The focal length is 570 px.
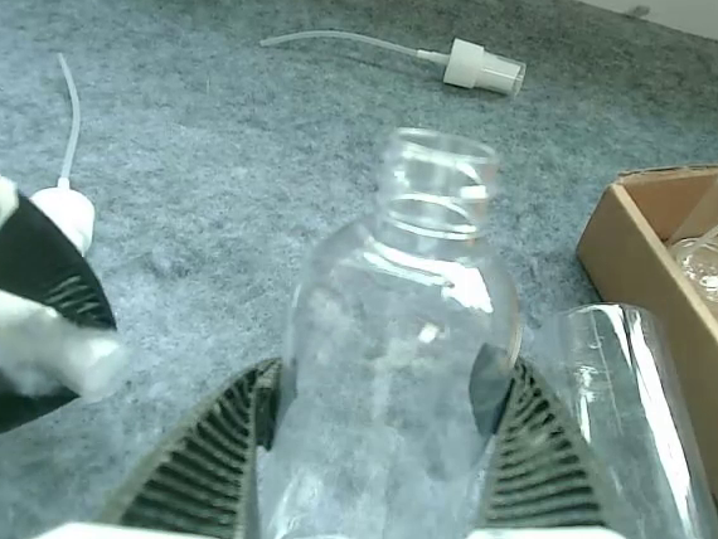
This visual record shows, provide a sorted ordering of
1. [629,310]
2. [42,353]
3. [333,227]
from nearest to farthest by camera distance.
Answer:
[42,353], [629,310], [333,227]

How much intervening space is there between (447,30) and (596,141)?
119 millimetres

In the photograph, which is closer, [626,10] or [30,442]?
[30,442]

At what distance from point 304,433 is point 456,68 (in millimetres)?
237

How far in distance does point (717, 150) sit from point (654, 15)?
13.3 centimetres

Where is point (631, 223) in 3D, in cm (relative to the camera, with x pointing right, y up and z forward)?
(9.9, 1.7, 20.4)

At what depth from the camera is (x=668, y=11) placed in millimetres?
372

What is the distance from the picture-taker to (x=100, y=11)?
1.073ft

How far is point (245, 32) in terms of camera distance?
328 millimetres

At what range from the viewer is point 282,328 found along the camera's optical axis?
0.699 feet

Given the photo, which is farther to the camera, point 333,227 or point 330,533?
point 333,227

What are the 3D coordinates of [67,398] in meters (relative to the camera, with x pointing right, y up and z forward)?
(-0.081, -0.036, 0.163)

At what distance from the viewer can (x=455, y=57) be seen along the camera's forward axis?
0.977ft

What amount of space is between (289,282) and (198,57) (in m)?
0.158

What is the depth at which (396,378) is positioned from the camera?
0.114 meters

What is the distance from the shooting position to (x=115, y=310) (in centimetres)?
21.2

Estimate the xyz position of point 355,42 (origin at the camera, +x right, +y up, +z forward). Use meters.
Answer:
(-0.002, 0.134, 0.332)

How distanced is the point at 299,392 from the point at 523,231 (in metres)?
0.163

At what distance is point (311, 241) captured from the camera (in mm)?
239

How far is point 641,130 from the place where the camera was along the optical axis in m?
0.304

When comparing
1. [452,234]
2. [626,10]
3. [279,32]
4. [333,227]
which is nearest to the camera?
[452,234]

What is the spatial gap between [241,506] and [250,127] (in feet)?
0.723
